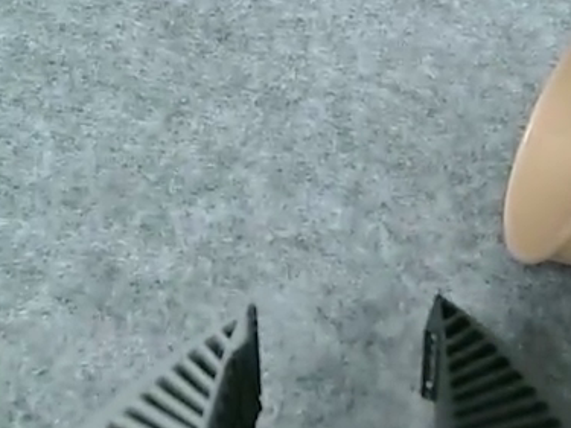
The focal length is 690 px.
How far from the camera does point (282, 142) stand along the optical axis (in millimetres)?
202

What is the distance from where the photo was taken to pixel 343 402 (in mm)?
172

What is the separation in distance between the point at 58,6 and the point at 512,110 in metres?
0.146

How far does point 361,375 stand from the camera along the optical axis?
0.174 metres

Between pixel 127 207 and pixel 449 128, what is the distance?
9.7 cm

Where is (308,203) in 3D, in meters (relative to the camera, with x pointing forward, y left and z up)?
(0.194, -0.006, 0.003)

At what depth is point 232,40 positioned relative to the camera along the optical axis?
8.60 inches

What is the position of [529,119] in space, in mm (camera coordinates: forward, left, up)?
(209, -74, 29)

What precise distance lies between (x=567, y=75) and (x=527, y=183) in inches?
1.29

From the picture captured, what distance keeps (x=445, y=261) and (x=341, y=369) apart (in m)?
0.041

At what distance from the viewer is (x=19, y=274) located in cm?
18.4

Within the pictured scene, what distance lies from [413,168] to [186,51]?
0.260 ft

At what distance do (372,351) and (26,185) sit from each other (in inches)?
4.13

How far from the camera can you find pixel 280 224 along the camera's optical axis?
0.191 meters

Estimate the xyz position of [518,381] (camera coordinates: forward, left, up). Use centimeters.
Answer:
(10.4, -3.5, -2.5)

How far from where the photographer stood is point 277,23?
22.2cm

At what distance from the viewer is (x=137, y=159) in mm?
199

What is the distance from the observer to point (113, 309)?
0.591ft
